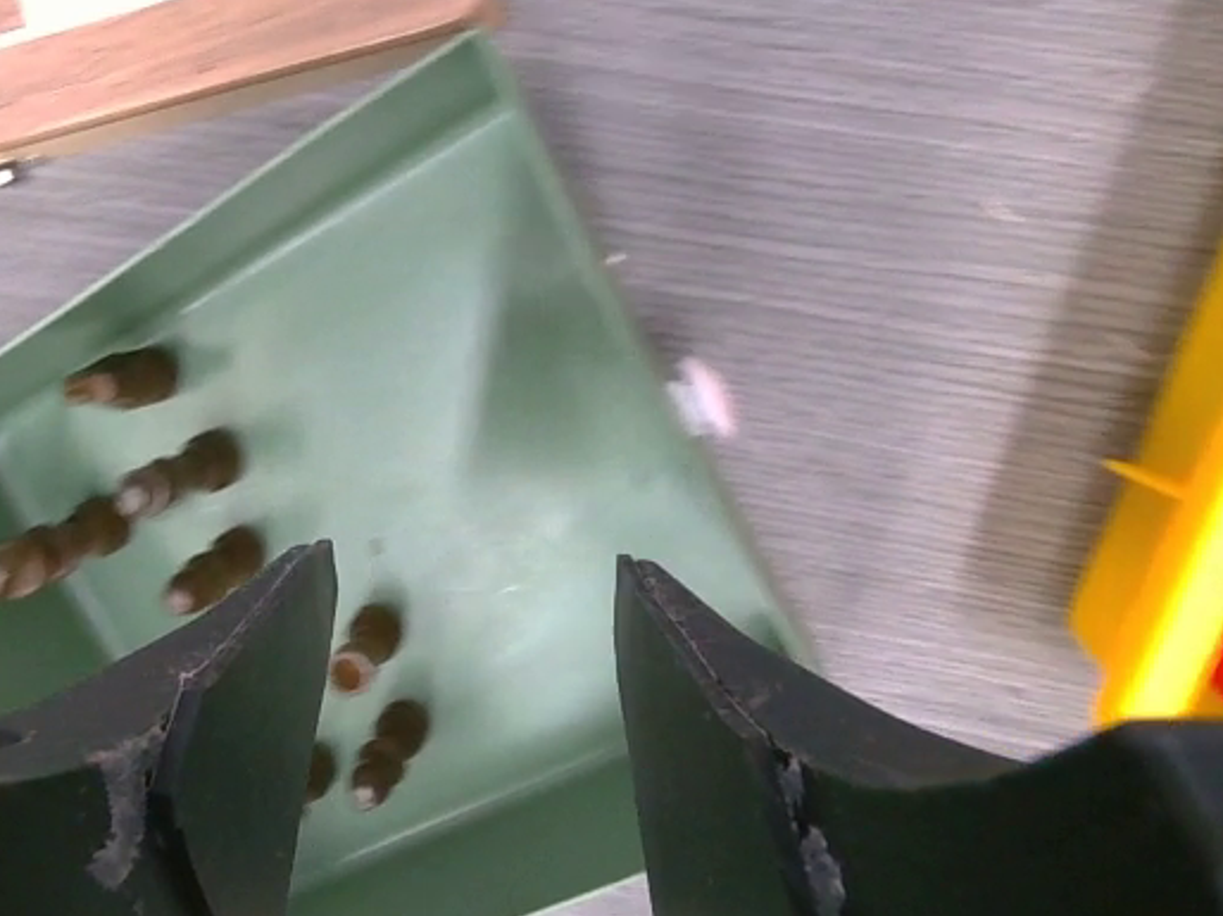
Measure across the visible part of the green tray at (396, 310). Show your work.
Physical size ≈ 18.9 cm
Edges: (146, 253), (581, 893)
Apparent size = √((581 - 146)² + (893 - 253)²) = 774 px
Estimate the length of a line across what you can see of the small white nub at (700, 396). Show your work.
Physical size ≈ 2.4 cm
Edges: (683, 358), (720, 438)
Apparent size = √((720 - 683)² + (438 - 358)²) = 88 px
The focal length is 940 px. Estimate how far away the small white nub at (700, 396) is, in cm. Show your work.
Distance from the camera = focal length × physical size / apparent size = 940 × 2.4 / 88 = 25.6 cm
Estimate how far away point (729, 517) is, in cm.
25.4
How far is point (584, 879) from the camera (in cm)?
23.2
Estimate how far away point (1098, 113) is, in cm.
22.2
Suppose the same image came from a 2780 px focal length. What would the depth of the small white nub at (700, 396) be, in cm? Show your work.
Distance from the camera = focal length × physical size / apparent size = 2780 × 2.4 / 88 = 75.8 cm
